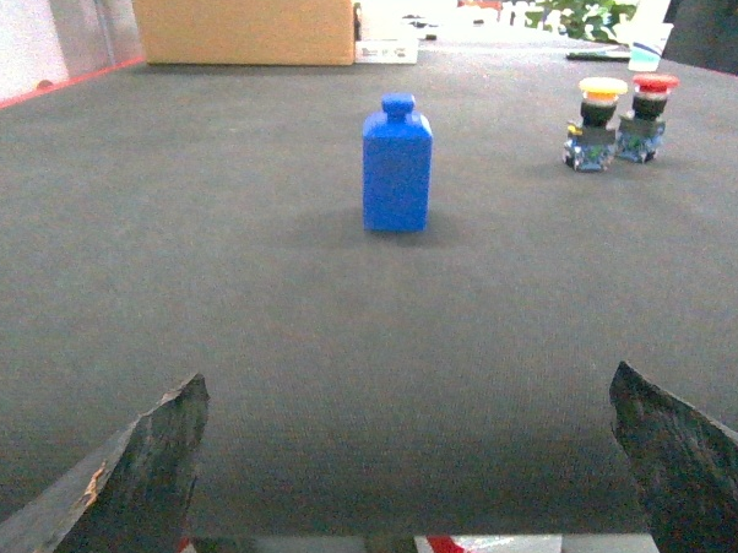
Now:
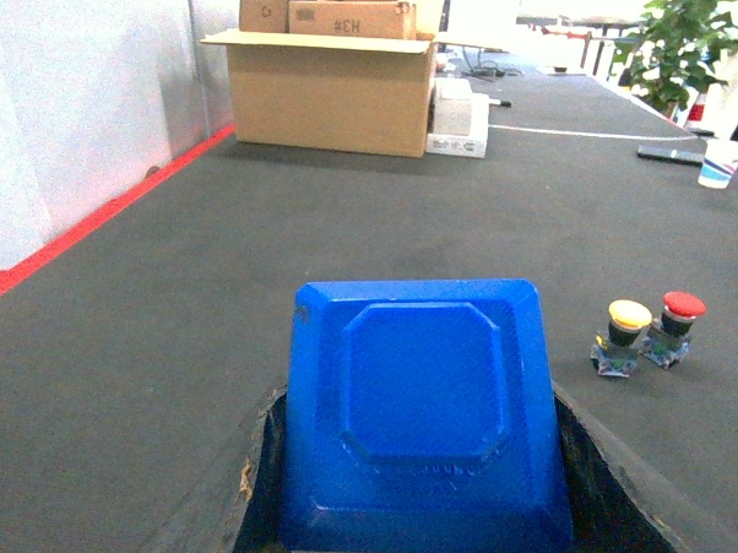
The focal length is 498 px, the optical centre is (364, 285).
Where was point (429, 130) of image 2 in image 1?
[357, 38]
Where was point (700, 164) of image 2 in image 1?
[628, 58]
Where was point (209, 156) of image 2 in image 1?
[113, 74]
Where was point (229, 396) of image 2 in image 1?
[142, 212]
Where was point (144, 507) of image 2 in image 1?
[22, 301]
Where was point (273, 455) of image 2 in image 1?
on the gripper
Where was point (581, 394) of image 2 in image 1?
[560, 181]
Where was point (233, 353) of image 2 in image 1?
[146, 184]
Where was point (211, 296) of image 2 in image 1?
[117, 152]
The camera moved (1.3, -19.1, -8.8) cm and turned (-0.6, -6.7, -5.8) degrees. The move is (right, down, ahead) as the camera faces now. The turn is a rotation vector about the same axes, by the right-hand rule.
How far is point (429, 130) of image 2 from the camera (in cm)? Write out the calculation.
In image 1: (357, 38)
Lens distortion: small
With the camera's turn undone = (357, 38) rotated by (0.6, 6.7, 5.8) degrees = (441, 33)
Shift in y = 33 - 130 = -97 px
Pixels from centre = 33 - 285 = -252 px
Depth = (focal length × move down - pixels from centre × move ahead) / shift = (498 × (-19.1) - (-252) × (-8.8)) / (-97) = (-9511.8 - 2217.6) / (-97) = -11729.4 / (-97) = 120.9 cm
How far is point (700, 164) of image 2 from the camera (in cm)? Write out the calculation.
In image 1: (628, 58)
Lens distortion: small
With the camera's turn undone = (628, 58) rotated by (0.6, 6.7, 5.8) degrees = (734, 67)
Shift in y = 67 - 164 = -97 px
Pixels from centre = 67 - 285 = -218 px
Depth = (focal length × move down - pixels from centre × move ahead) / shift = (498 × (-19.1) - (-218) × (-8.8)) / (-97) = (-9511.8 - 1918.4) / (-97) = -11430.2 / (-97) = 117.8 cm
